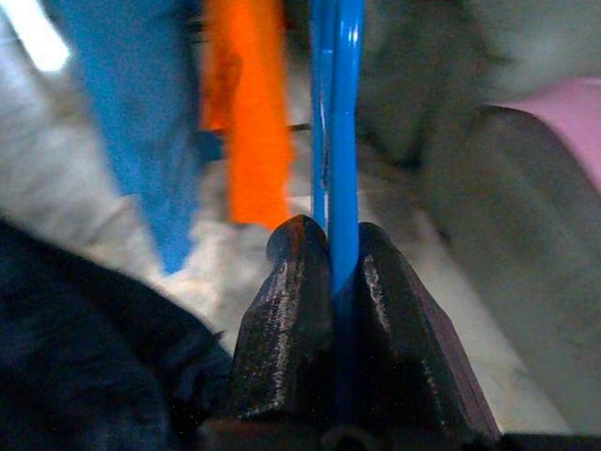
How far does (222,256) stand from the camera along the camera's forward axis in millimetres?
902

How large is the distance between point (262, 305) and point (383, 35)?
0.960m

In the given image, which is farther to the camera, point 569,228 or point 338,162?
point 569,228

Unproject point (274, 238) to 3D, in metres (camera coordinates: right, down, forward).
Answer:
(-0.006, 0.004, 0.087)

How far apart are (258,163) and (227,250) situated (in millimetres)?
384

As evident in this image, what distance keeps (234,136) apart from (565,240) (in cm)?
50.1

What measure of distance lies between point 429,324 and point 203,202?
962mm

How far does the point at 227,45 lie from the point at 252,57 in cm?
3.7

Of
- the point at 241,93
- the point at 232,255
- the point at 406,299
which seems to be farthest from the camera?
the point at 232,255

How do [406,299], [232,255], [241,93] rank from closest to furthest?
[406,299] → [241,93] → [232,255]

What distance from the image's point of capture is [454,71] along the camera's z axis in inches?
30.81

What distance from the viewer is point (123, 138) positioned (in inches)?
19.01

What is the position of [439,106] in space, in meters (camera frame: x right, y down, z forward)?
(0.312, -0.256, 0.835)

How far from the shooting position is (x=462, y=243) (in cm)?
83.6

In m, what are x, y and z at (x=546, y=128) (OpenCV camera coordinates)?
(0.358, -0.135, 0.543)

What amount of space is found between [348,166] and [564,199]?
583 millimetres

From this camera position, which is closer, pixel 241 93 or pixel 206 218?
pixel 241 93

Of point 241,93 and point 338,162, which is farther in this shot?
point 241,93

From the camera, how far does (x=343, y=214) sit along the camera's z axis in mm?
74

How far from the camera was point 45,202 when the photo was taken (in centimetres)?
99.4

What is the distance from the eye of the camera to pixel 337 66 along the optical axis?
7.8cm

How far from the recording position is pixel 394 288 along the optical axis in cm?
6.5

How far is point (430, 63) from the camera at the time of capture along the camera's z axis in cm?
82.5
